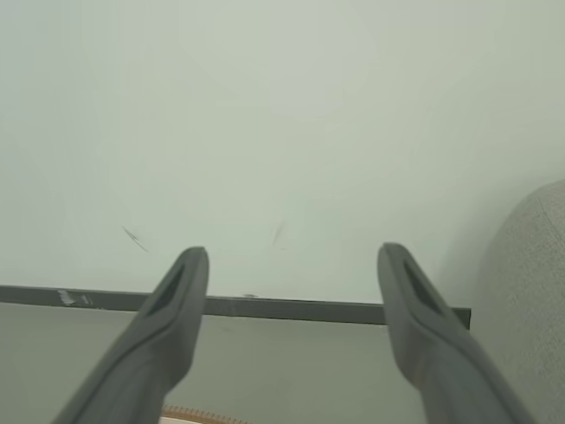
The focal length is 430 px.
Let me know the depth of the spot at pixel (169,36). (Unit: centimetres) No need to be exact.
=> 53 centimetres
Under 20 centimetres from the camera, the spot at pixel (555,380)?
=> No
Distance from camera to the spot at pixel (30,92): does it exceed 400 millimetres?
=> Yes
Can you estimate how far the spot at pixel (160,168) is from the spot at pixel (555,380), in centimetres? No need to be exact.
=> 54 centimetres
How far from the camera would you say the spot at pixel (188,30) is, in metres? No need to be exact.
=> 0.53 metres
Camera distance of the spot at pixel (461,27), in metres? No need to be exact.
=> 0.47 metres
